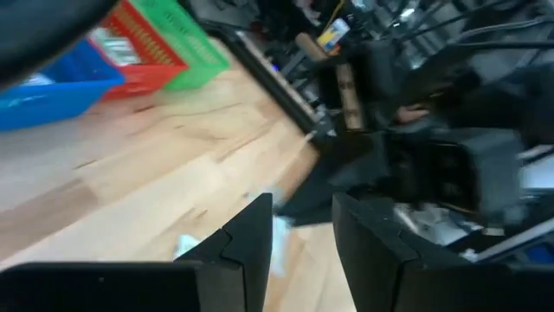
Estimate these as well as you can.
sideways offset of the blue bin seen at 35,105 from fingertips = Left 0.18 meters
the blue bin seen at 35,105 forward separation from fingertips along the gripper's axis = 0.10 meters
